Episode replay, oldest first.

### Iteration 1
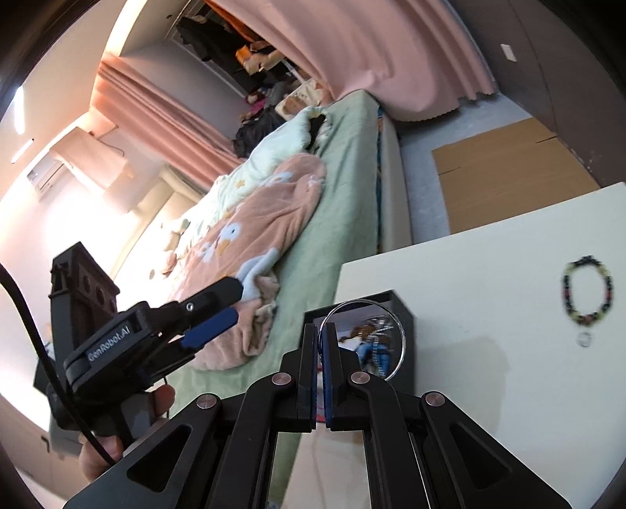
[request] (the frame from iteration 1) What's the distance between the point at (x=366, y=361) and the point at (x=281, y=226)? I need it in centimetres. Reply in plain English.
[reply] The 3D distance between the point at (x=366, y=361) and the point at (x=281, y=226) comes to 38 cm.
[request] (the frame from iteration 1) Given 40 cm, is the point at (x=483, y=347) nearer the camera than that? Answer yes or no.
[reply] Yes.

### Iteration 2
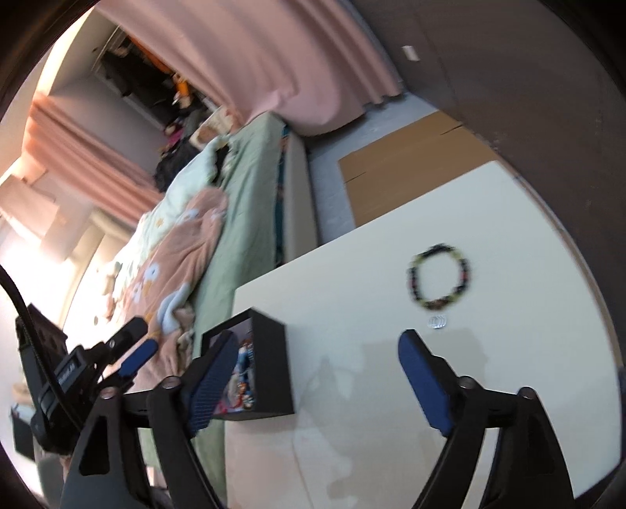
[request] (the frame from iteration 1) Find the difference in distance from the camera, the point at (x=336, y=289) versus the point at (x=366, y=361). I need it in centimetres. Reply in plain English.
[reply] Relative to the point at (x=366, y=361), the point at (x=336, y=289) is further back by 16 cm.
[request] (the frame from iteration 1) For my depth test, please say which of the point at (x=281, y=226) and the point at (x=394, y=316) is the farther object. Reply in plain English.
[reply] For the point at (x=281, y=226) versus the point at (x=394, y=316), the deeper object is the point at (x=281, y=226).
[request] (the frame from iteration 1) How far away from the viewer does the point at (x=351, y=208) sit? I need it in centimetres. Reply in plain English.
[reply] From the lens, the point at (x=351, y=208) is about 47 cm away.
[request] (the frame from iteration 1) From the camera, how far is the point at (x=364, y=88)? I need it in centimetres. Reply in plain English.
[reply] The point at (x=364, y=88) sits 106 cm from the camera.
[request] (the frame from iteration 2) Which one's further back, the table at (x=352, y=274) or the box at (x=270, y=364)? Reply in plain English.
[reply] Looking at the table at (x=352, y=274) and the box at (x=270, y=364), the one further back is the table.
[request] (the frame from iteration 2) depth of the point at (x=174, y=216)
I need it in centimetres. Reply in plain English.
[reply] The distance between the lens and the point at (x=174, y=216) is 81 cm.
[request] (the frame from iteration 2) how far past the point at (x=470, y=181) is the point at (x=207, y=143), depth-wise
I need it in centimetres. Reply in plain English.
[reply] Measured from the camera, the point at (x=207, y=143) sits behind the point at (x=470, y=181) by 125 cm.
